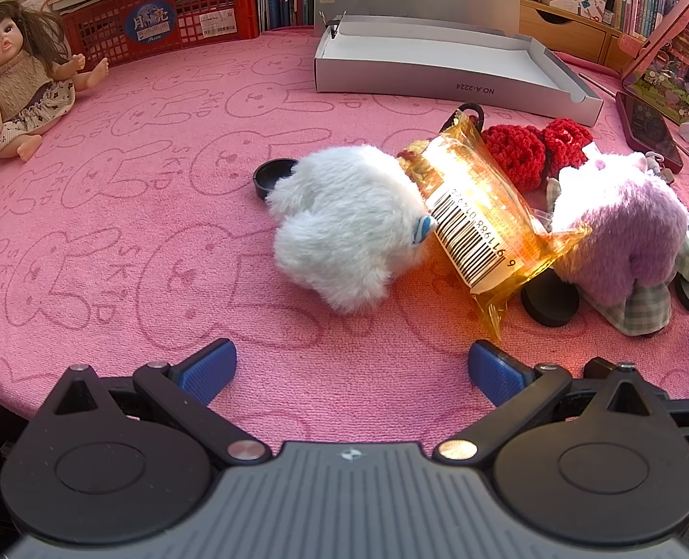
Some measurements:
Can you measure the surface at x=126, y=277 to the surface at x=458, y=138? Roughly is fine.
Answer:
around 201 millimeters
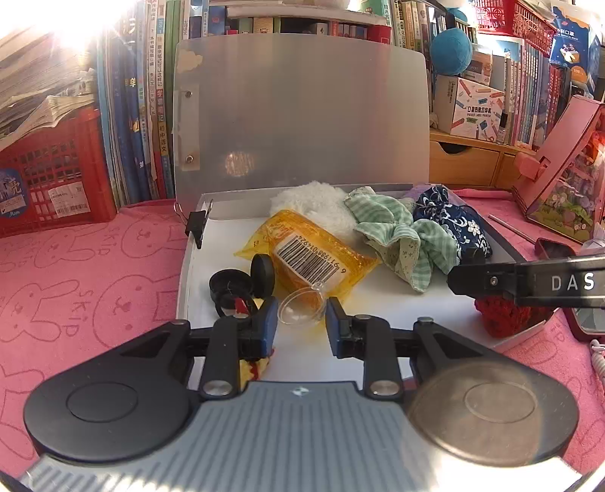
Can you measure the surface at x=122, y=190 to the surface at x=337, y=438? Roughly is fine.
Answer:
around 367 millimeters
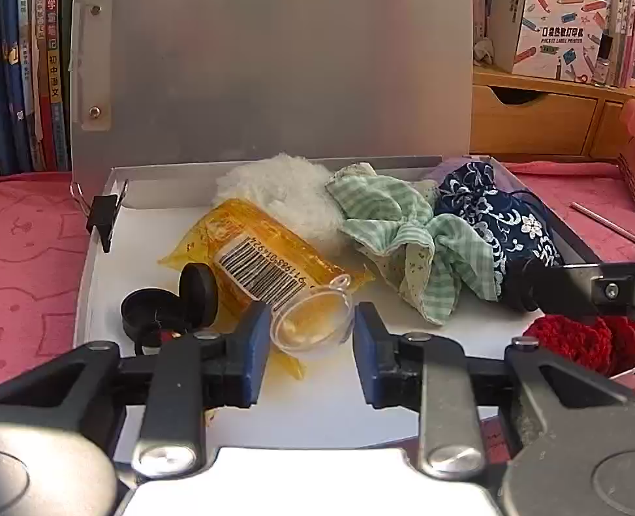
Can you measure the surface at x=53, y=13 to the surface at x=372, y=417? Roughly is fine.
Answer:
around 345 millimeters
